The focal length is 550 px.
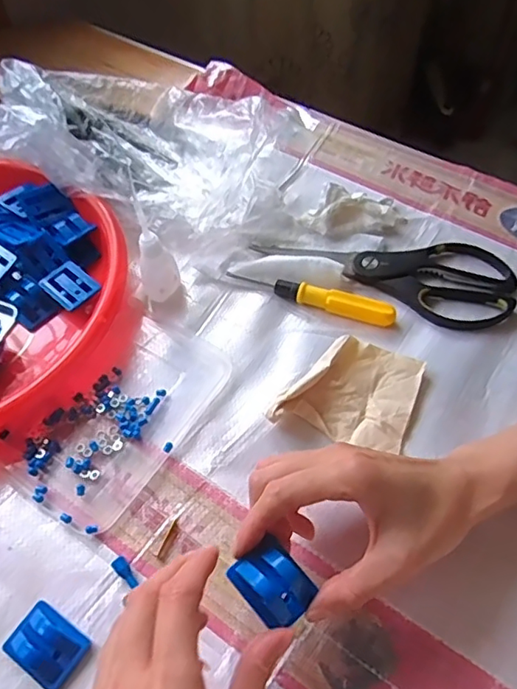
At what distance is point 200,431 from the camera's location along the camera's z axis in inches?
16.09

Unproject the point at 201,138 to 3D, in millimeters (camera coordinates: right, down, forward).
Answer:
(-56, -202, 552)

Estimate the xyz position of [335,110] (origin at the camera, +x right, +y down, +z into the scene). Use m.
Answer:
(0.211, -0.638, 1.535)

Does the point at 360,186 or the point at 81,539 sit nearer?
the point at 81,539

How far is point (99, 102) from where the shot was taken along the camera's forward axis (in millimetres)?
595

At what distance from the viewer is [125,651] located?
0.237m

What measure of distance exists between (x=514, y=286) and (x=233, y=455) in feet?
0.909

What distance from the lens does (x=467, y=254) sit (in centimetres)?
49.2

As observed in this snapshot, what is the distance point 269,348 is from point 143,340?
0.103m

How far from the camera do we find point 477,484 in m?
0.321

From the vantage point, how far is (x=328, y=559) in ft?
1.142

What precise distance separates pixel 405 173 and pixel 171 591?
1.507 feet

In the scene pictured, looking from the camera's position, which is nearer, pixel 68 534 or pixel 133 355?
pixel 68 534

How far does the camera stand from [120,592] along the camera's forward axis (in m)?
0.347

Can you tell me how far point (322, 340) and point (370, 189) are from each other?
186 millimetres

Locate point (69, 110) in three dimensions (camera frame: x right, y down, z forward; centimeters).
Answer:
(-17.9, -22.1, 53.4)

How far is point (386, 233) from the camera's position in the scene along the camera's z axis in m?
0.513

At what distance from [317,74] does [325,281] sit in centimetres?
112.7

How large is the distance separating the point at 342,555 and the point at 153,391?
0.601 feet

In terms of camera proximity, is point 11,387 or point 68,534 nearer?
point 68,534

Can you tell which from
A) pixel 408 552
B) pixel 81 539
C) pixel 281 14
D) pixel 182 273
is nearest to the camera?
pixel 408 552

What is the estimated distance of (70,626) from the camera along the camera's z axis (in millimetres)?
333

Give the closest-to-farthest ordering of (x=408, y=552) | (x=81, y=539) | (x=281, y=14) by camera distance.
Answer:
(x=408, y=552)
(x=81, y=539)
(x=281, y=14)
